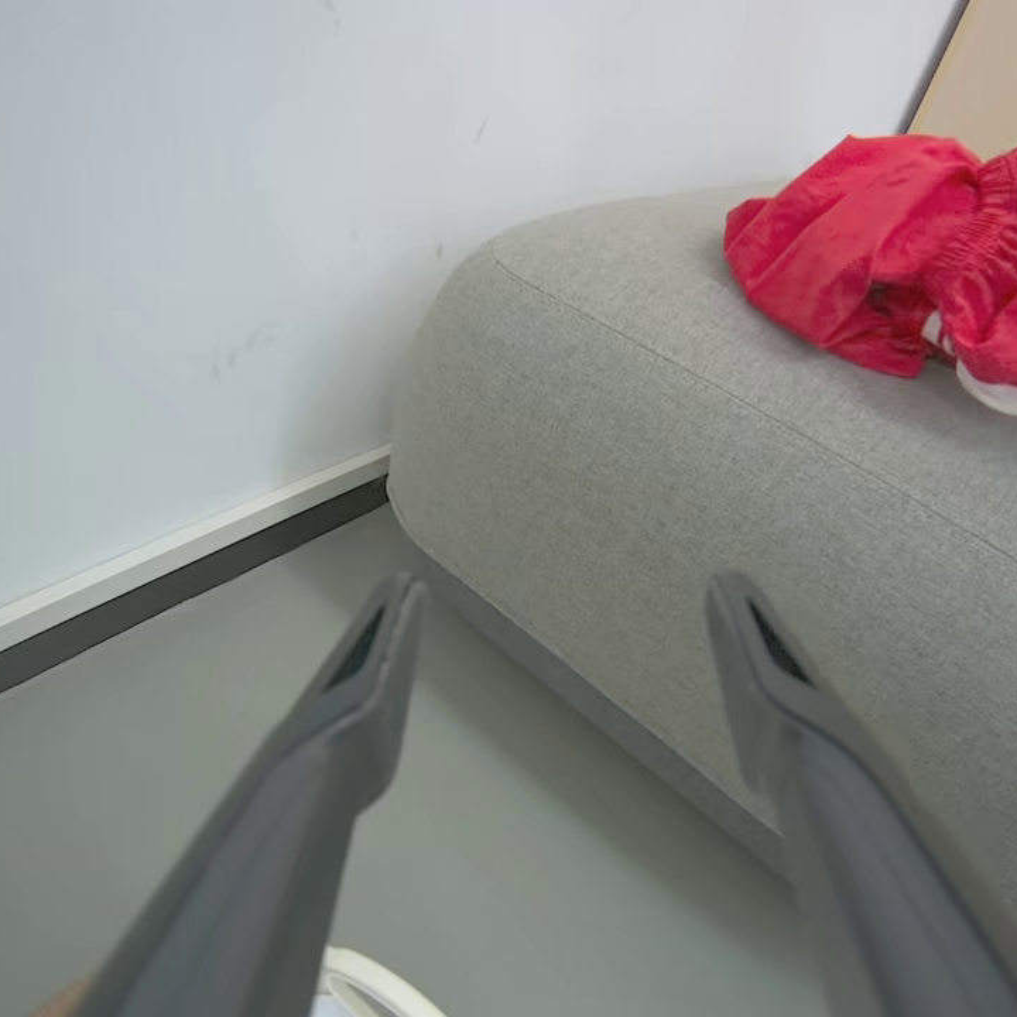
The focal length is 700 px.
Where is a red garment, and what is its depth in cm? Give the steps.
Pixel: (916, 238)
Edge pixels: (908, 375), (977, 160)
Size in pixels = √((977 − 908)² + (375 − 160)²) = 226 px
Real size ≈ 11.7 cm
Distance = focal length × real size / size in pixels = 700 × 11.7 / 226 = 36.2 cm
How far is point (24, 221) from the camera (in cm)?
33.3
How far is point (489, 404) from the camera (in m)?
0.436
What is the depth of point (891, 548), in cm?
32.3
